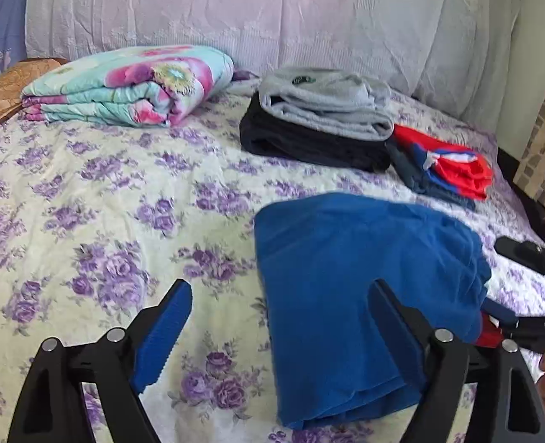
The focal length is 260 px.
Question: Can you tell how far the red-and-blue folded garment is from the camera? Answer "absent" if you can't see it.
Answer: Approx. 41.4 cm

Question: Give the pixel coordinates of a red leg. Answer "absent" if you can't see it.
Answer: absent

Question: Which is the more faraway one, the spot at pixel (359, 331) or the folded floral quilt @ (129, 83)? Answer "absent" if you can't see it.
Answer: The folded floral quilt @ (129, 83)

